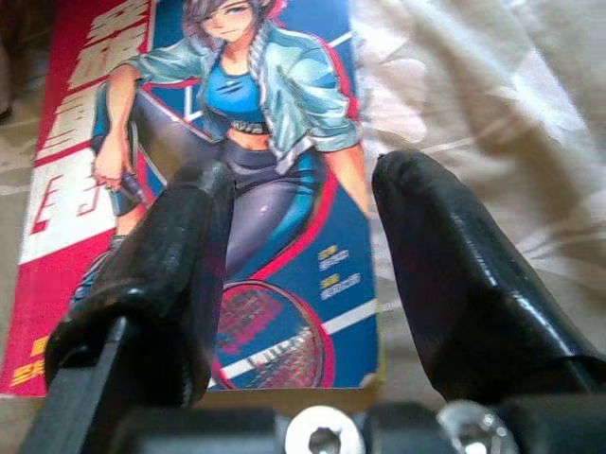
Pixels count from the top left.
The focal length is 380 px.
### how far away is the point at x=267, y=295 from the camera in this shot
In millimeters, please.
140mm.

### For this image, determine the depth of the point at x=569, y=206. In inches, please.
5.5in.

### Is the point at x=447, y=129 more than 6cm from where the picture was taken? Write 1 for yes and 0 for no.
1

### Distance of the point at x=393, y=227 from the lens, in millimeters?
99mm.

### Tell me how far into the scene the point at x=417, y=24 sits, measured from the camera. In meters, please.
0.169m.

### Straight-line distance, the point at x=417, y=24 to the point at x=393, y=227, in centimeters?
11.8cm.

